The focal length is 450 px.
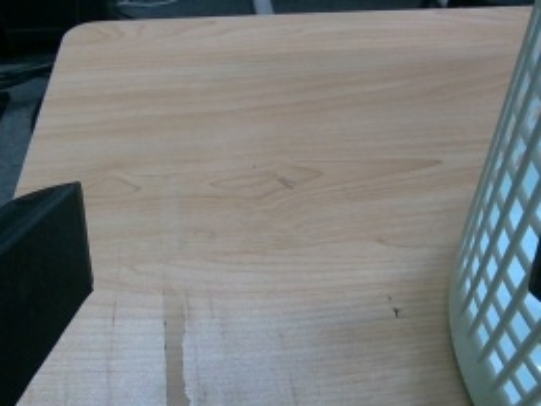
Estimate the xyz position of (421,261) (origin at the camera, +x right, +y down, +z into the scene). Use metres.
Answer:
(0.071, 0.027, 0.215)

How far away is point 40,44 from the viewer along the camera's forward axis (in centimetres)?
118.3

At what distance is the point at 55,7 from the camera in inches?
44.36

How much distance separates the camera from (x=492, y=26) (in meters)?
0.382

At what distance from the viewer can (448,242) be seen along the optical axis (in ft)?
0.733

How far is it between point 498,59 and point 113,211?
304 millimetres

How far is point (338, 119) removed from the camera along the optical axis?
11.21 inches

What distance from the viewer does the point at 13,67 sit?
1196mm

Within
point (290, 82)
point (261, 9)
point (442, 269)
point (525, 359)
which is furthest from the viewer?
point (261, 9)

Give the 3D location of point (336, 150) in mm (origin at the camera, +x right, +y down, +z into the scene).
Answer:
(39, -31, 265)

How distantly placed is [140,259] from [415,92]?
0.701 feet

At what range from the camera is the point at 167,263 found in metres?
0.209

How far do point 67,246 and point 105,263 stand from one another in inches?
5.14

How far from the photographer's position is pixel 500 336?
146mm

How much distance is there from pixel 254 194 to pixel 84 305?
3.84 inches

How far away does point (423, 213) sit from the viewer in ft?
0.771

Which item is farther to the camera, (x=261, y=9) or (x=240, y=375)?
(x=261, y=9)

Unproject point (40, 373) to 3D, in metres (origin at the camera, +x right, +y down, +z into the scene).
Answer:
(-0.088, 0.065, 0.173)

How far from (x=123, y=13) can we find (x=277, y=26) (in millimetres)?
1413

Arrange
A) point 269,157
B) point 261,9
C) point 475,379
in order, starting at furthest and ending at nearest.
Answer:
point 261,9, point 269,157, point 475,379

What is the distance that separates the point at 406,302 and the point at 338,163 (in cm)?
9.1

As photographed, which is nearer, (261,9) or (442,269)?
(442,269)

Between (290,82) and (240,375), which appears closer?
(240,375)
